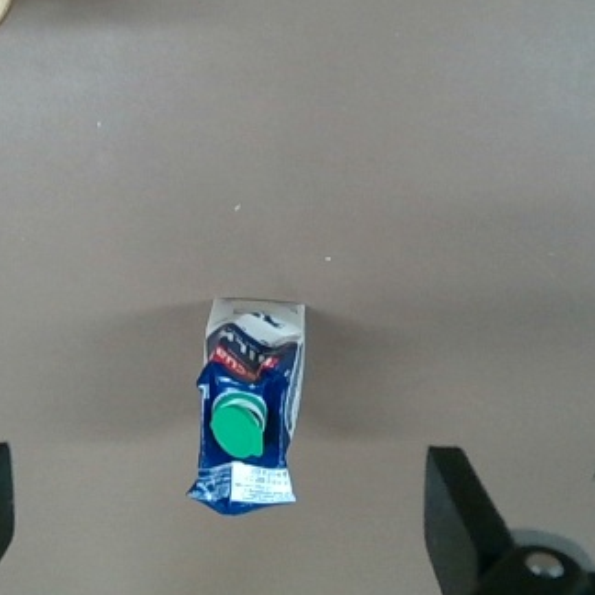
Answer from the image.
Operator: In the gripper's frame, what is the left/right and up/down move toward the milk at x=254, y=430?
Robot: Right: 0.5 cm, down: 7.3 cm.
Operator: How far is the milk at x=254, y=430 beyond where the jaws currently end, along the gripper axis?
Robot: 22.1 cm.
